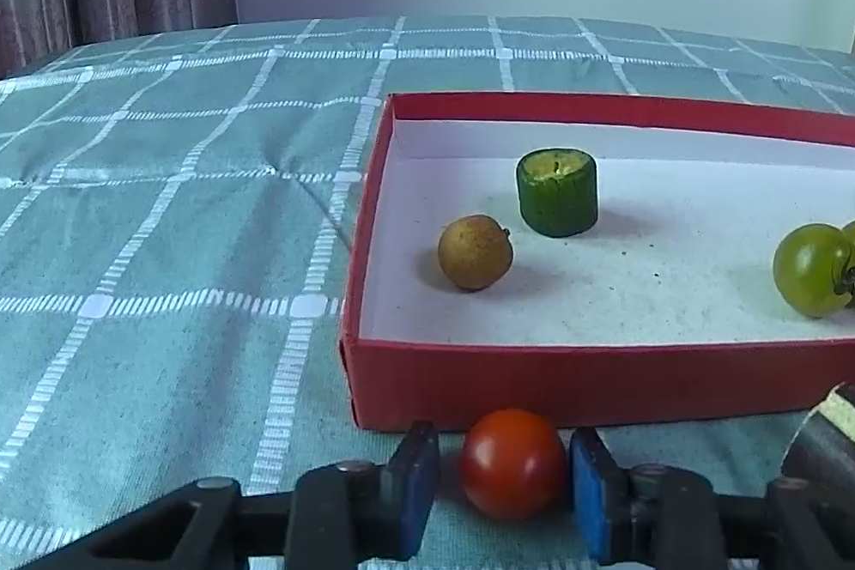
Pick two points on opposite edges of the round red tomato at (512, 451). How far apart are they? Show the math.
Physical size ≈ 2.7 cm
Opposite edges: (512, 408), (512, 520)
Size in the image = 520 - 408 = 112 px
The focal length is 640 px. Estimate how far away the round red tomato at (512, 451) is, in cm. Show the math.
Depth = focal length * physical size / size in the image = 640 * 2.7 / 112 = 15.4 cm
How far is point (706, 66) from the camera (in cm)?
52.2
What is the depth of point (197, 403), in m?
0.176
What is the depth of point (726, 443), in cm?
17.8
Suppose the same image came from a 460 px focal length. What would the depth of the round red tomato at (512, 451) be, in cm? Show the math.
Depth = focal length * physical size / size in the image = 460 * 2.7 / 112 = 11.1 cm
